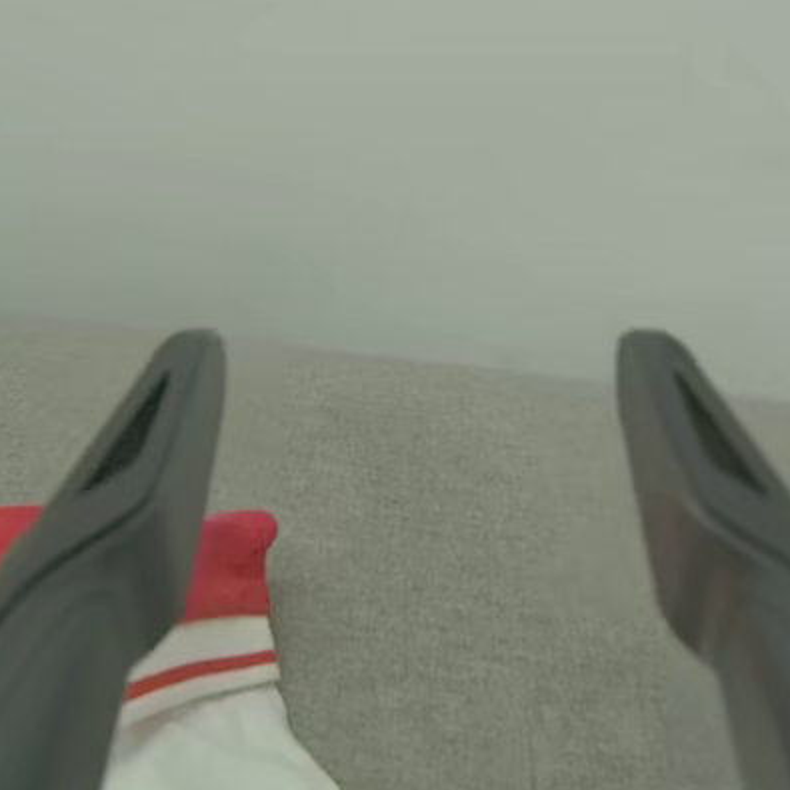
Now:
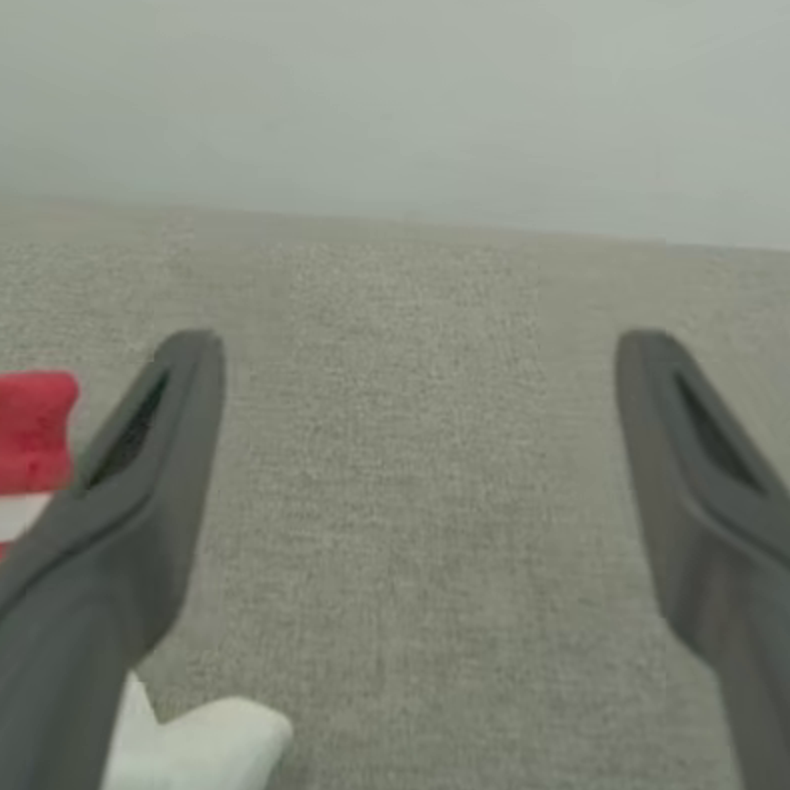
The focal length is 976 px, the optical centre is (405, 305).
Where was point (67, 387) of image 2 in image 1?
[268, 525]
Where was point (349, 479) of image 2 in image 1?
[495, 615]
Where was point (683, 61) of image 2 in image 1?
[773, 226]
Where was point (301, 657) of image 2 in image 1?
[466, 771]
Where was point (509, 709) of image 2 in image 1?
out of view
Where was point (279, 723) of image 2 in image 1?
out of view
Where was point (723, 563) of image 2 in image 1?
on the gripper
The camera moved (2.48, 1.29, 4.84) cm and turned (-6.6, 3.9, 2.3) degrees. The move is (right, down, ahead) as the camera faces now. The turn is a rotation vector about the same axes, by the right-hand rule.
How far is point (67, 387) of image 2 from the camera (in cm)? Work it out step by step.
Match in image 1: (268, 525)
Lens distortion: small
With the camera's turn undone = (268, 525) rotated by (6.6, -3.9, -2.3) degrees = (209, 418)
Disparity in x = 209 − 67 = 142 px
Pixels from centre = 209 − 405 = -196 px
Depth = (focal length × move right − pixels from centre × move ahead) ÷ disparity = (976 × 2.48 − (-196) × 4.84) ÷ 142 = (2420.48 − (-948.64)) ÷ 142 = 3369.12 ÷ 142 = 23.7 cm
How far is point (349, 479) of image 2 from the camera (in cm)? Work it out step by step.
Match in image 1: (495, 615)
Lens distortion: small
With the camera's turn undone = (495, 615) rotated by (6.6, -3.9, -2.3) degrees = (436, 492)
Disparity in x = 436 − 349 = 87 px
Pixels from centre = 436 − 405 = 31 px
Depth = (focal length × move right − pixels from centre × move ahead) ÷ disparity = (976 × 2.48 − 31 × 4.84) ÷ 87 = (2420.48 − 150.04) ÷ 87 = 2270.44 ÷ 87 = 26.1 cm
